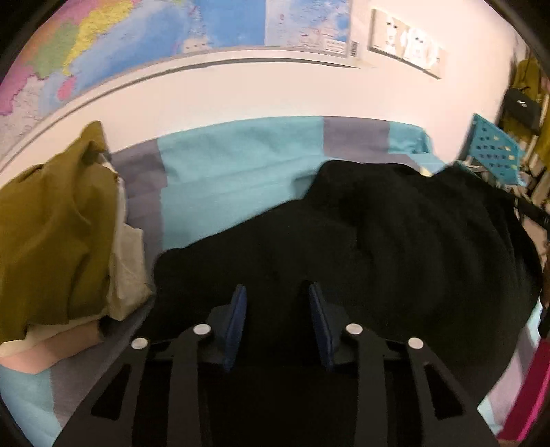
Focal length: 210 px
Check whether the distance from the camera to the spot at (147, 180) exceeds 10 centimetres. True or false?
true

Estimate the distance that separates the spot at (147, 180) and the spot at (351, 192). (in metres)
Estimated: 0.269 metres.

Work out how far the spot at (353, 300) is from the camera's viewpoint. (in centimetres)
11.8 centimetres.

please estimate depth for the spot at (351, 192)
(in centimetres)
The camera is 17.1 centimetres from the spot at (351, 192).

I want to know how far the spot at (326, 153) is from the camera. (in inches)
Somewhere near 13.2 inches.

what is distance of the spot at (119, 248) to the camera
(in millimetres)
Approximately 142 millimetres.

